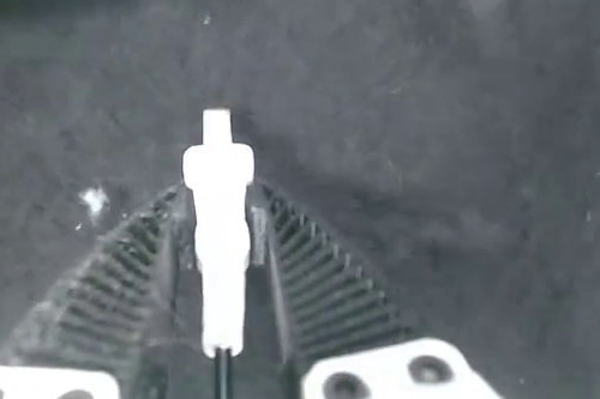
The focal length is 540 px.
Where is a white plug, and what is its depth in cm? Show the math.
Location: (216, 164)
Endpoints: (218, 109), (218, 348)
Apparent size = 348 - 109 = 239 px
Physical size ≈ 5.1 cm
Depth = focal length * physical size / apparent size = 540 * 5.1 / 239 = 11.5 cm
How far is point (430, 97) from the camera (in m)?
0.135
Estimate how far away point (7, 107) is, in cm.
12.3
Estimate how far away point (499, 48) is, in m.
0.136
